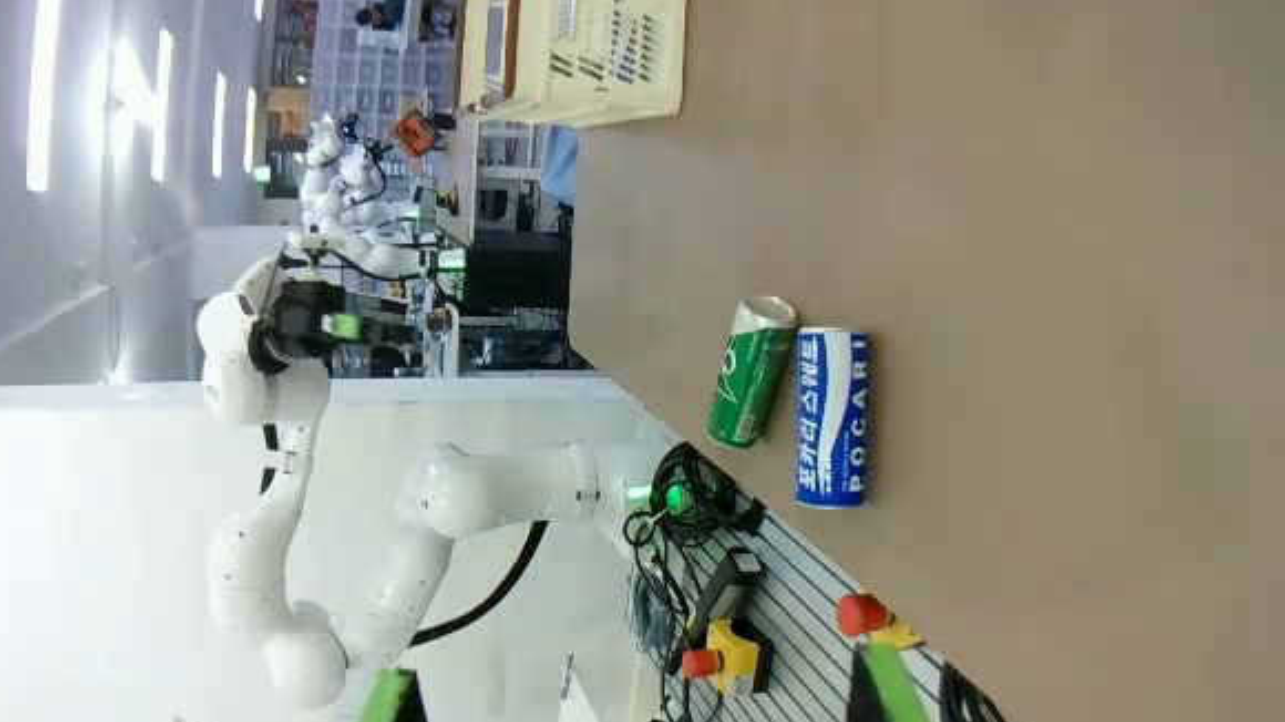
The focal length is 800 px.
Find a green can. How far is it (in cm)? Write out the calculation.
Location: (754, 373)
Endpoints: (730, 445), (773, 298)
Size in pixels = √((773 - 730)² + (445 - 298)²) = 153 px
Real size ≈ 13.9 cm
Distance from the camera = focal length × real size / size in pixels = 800 × 13.9 / 153 = 72.7 cm
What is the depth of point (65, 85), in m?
2.945
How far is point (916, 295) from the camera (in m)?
0.522
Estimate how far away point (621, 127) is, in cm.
105.0
